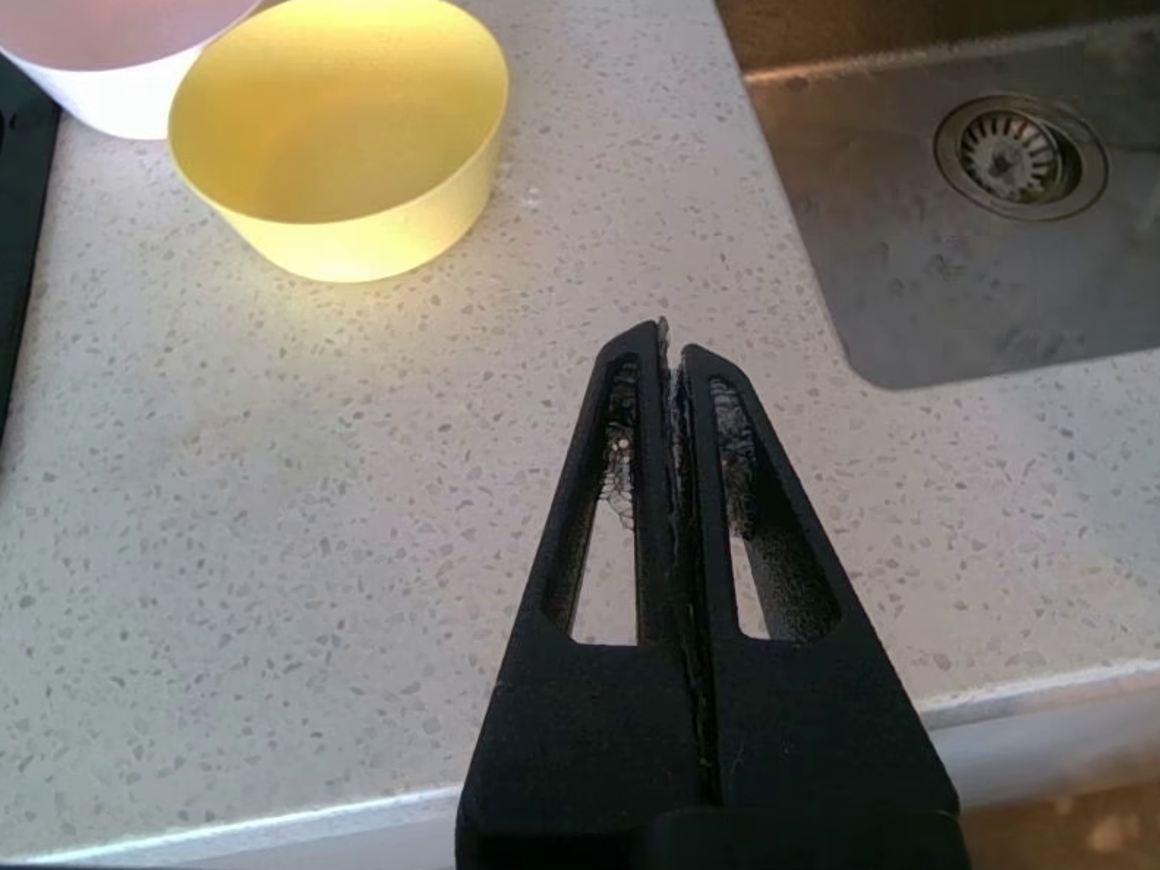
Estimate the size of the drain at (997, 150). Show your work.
Actual size ≈ 11.5 cm
Opposite edges: (937, 130), (1103, 185)
Apparent size = √((1103 − 937)² + (185 − 130)²) = 175 px
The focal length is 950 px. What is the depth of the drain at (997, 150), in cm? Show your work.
Distance = focal length × actual size / apparent size = 950 × 11.5 / 175 = 62.4 cm
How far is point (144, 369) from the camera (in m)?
0.34
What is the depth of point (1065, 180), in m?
0.64
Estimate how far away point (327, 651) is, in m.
0.28
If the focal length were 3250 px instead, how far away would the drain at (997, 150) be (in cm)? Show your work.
Distance = focal length × actual size / apparent size = 3250 × 11.5 / 175 = 213.6 cm
